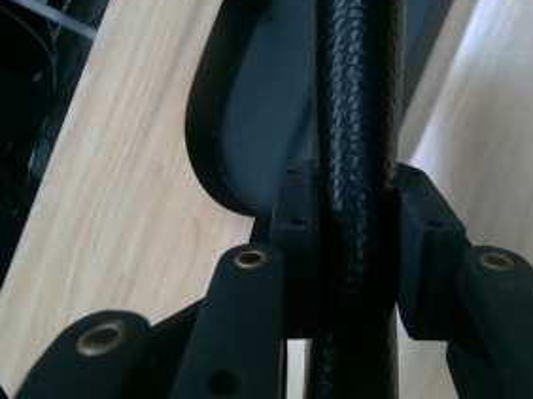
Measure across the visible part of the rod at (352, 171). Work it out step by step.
Actual size ≈ 1.7 cm
Edge pixels: (316, 171), (394, 172)
Apparent size = √((394 − 316)² + (172 − 171)²) = 78 px
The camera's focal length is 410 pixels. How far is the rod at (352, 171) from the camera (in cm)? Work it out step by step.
Distance = focal length × actual size / apparent size = 410 × 1.7 / 78 = 8.9 cm
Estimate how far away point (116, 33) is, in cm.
41.5
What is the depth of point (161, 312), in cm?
31.8
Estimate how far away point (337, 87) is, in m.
0.089
